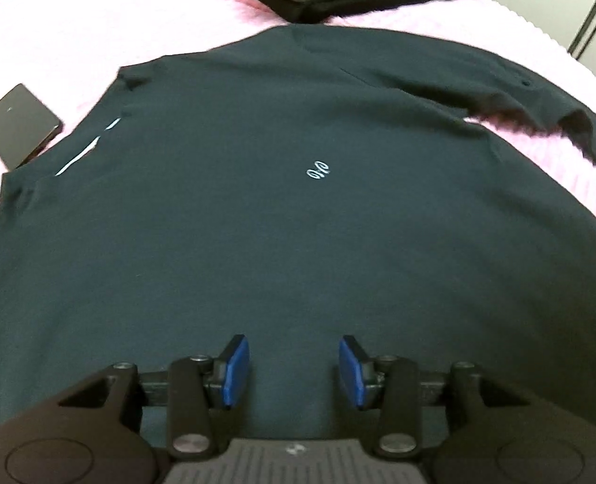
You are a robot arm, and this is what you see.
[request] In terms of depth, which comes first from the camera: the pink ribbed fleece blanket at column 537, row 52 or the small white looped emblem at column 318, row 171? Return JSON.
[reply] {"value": "small white looped emblem"}
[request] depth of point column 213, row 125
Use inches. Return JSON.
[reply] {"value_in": 9.4}
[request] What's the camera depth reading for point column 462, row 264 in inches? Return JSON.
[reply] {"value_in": 7.7}
